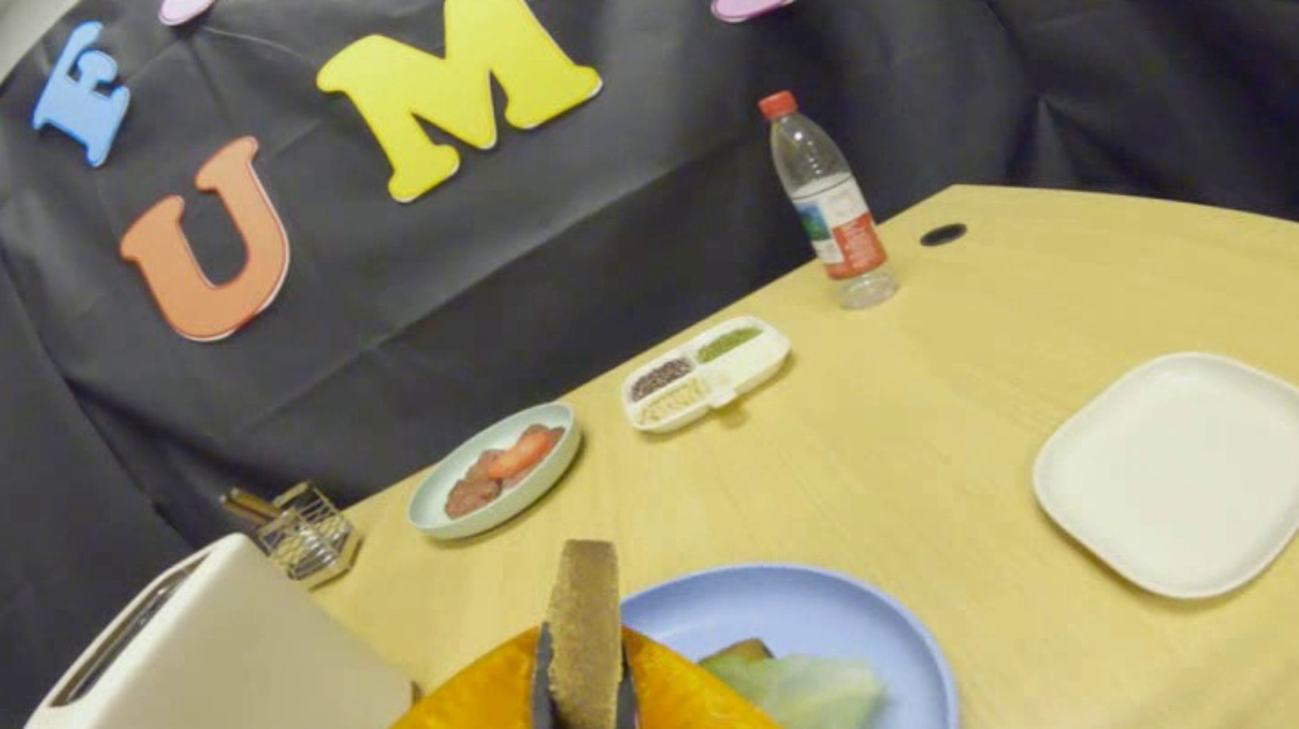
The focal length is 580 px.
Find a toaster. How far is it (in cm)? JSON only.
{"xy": [212, 700], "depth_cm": 15.9}
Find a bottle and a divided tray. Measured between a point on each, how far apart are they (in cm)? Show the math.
Bottle: pixel (824, 192), depth ≈ 47.0 cm
Divided tray: pixel (762, 346), depth ≈ 55.9 cm
Offset in the image plane ≈ 15.9 cm
Depth offset = 55.9 - 47.0 = 8.9 cm
Straight-line distance = √(offset in the image plane² + depth offset²) = √(15.9² + 8.9²) = 18.2 cm
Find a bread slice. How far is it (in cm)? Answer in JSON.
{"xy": [583, 639], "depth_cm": 11.8}
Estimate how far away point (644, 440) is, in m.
0.544
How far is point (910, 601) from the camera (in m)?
0.217
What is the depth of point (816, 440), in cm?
39.1
